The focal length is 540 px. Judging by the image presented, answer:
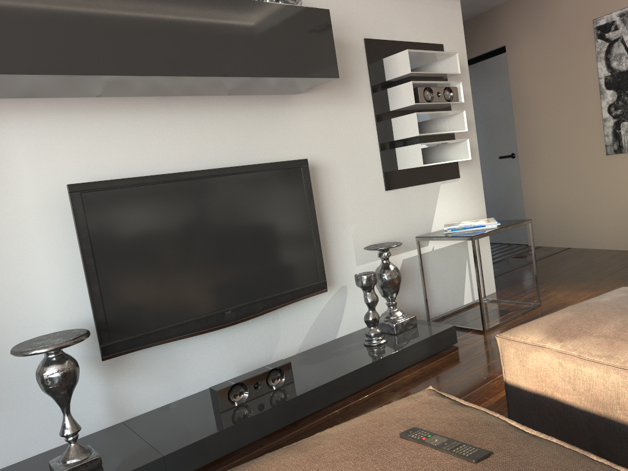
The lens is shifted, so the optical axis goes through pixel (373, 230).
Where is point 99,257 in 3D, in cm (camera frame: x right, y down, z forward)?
(-107, 11, 210)

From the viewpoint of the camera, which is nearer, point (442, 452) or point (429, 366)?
point (442, 452)

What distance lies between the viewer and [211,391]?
2234 millimetres

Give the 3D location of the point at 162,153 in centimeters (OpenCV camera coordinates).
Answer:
(-94, -34, 239)

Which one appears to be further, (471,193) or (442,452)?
(471,193)

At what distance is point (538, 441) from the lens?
1.11 meters

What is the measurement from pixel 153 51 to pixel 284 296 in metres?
1.23

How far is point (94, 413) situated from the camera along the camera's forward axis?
220cm

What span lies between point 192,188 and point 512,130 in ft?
13.6

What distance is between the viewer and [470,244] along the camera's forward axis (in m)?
3.79

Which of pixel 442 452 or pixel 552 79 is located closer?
pixel 442 452

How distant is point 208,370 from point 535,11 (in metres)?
4.44

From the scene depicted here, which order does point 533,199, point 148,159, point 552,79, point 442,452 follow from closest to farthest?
point 442,452, point 148,159, point 552,79, point 533,199

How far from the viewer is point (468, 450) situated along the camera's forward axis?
1.05 m

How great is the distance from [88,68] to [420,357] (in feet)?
6.36

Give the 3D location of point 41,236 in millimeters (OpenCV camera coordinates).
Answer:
(-1283, 24, 2086)

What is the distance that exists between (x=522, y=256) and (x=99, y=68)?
4.18 metres

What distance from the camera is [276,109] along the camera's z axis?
2781 mm

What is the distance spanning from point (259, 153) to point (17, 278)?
1.17 metres

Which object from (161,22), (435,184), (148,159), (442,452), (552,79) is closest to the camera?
(442,452)

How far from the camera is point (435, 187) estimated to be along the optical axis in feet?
11.7

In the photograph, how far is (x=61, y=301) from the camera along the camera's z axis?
2.13m

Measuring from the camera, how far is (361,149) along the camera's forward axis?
315 cm
